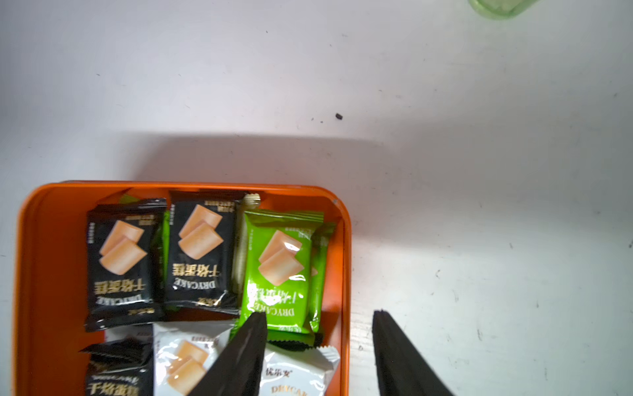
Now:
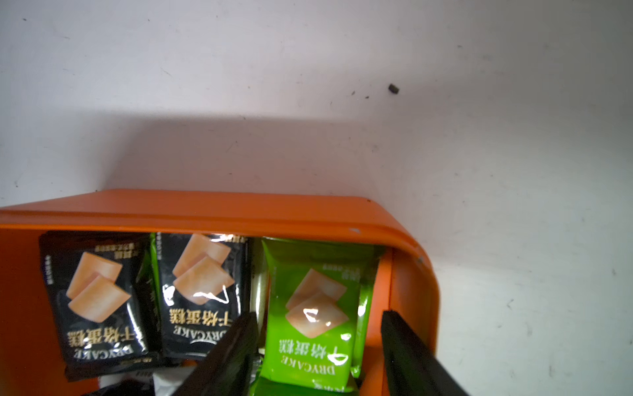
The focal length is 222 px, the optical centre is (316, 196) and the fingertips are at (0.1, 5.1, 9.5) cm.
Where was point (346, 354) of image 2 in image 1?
[303, 297]
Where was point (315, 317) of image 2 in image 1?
[279, 268]
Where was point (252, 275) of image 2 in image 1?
[236, 244]
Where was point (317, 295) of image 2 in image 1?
[281, 250]
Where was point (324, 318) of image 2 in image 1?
[286, 268]
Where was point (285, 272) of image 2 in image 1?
[259, 233]
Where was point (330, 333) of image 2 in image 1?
[290, 281]
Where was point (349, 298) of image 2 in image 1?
[304, 252]
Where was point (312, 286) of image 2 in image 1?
[278, 243]
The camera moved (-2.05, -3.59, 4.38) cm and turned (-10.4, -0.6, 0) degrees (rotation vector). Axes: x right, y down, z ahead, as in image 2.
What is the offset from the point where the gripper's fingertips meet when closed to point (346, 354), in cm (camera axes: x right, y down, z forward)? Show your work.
In image 1: (303, 297)
Lens distortion: small
Corrected for the turn = (303, 297) rotated by (10.4, 0.6, 0) degrees = (306, 252)
Shift in y = 252 - 354 = -102 px
Pixels from centre = 252 - 196 = 56 px
Depth = (focal length * move down - pixels from centre * move ahead) / shift = (222 * (-3.59) - 56 * 4.38) / (-102) = (-796.98 - 245.28) / (-102) = -1042.26 / (-102) = 10.2 cm
Right of the camera: about 1.4 cm
Down from the camera: about 6.8 cm
From the fingertips = (right, down, depth) - fingertips = (1.4, 6.8, 10.2) - (0.1, 5.1, 9.5) = (1.3, 1.7, 0.7) cm
Between the fingers? no
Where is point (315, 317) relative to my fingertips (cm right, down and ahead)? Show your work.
In image 1: (279, 268)
Lens distortion: small
Corrected for the turn = (279, 268) rotated by (10.4, 0.6, 0) degrees = (283, 225)
Shift in y = 225 - 317 = -92 px
Pixels from centre = 225 - 196 = 29 px
Depth = (focal length * move down - pixels from centre * move ahead) / shift = (222 * (-3.59) - 29 * 4.38) / (-92) = (-796.98 - 127.02) / (-92) = -924 / (-92) = 10.0 cm
Right of the camera: about -0.1 cm
Down from the camera: about 5.1 cm
From the fingertips = (right, down, depth) - fingertips = (-0.1, 5.1, 10.0) - (0.1, 5.1, 9.5) = (-0.2, 0.0, 0.5) cm
Between the fingers? yes
